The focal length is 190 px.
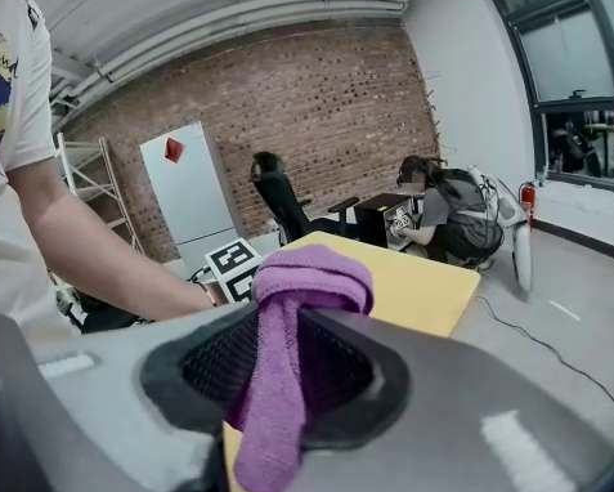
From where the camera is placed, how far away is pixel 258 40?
124.0cm

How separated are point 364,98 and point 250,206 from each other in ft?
5.52

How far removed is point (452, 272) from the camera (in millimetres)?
402

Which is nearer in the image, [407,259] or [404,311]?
[404,311]

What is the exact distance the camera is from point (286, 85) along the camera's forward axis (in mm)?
1495

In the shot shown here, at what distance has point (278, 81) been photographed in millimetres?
1465

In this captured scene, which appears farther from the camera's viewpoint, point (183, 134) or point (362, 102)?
point (362, 102)

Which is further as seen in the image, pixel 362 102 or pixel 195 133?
pixel 362 102

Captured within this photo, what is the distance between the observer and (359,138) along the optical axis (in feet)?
6.04

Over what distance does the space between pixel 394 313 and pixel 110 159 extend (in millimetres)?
2616

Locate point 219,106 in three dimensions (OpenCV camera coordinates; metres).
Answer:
(-0.817, -1.333, 1.442)

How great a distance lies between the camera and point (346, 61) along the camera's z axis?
1.49 m

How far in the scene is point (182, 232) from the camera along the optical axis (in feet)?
4.20

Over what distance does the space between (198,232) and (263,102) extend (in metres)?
1.37

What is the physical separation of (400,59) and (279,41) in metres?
1.41

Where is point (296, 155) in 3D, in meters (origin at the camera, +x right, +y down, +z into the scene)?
(-0.086, -0.896, 1.790)

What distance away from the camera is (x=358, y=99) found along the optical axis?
1677 mm

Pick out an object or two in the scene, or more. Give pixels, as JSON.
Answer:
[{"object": "purple cloth", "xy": [305, 278]}]
